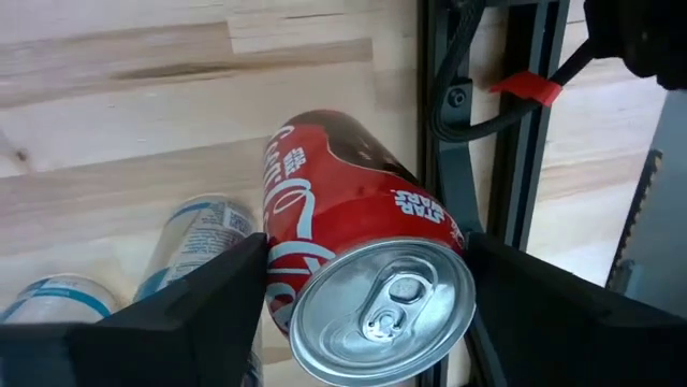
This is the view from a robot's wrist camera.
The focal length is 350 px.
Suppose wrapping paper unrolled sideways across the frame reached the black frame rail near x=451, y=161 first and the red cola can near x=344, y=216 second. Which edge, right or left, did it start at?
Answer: right
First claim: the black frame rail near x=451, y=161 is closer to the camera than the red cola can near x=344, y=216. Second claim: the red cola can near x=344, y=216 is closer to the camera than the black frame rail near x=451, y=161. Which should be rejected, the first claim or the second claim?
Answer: the first claim
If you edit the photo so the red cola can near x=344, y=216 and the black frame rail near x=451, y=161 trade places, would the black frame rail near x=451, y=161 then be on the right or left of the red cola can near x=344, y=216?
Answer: left
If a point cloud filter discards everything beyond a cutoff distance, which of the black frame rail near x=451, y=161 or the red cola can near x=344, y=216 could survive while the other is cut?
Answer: the red cola can
